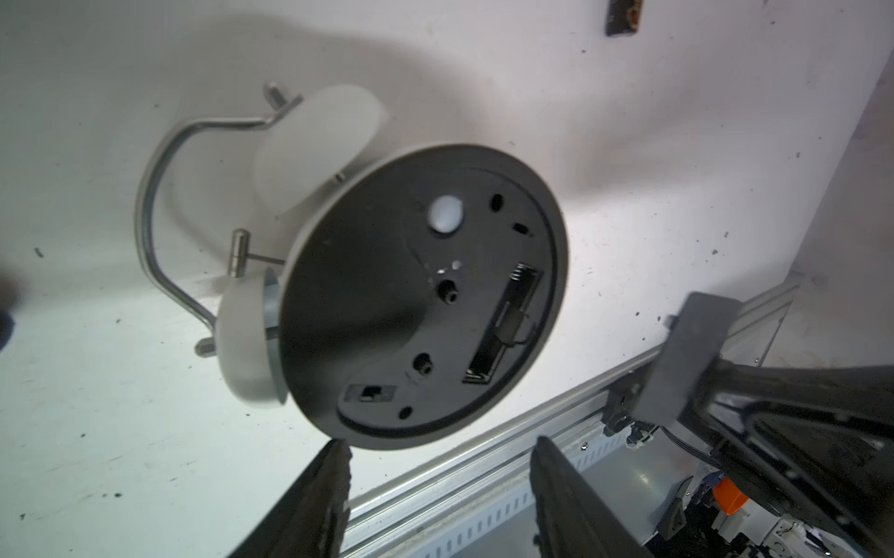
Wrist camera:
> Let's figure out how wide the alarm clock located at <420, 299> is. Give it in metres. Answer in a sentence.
The width of the alarm clock located at <420, 299> is 0.09 metres.
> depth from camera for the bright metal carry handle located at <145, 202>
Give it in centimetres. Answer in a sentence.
The bright metal carry handle located at <145, 202> has a depth from the camera of 11 centimetres.
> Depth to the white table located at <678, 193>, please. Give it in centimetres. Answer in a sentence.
The white table located at <678, 193> lies at roughly 25 centimetres from the camera.
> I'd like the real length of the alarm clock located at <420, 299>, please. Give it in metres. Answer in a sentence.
The physical length of the alarm clock located at <420, 299> comes to roughly 0.17 metres.
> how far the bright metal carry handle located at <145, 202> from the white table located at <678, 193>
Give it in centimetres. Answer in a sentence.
The bright metal carry handle located at <145, 202> and the white table located at <678, 193> are 33 centimetres apart.
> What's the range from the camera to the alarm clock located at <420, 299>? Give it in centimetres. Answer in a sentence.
From where the picture was taken, the alarm clock located at <420, 299> is about 11 centimetres away.
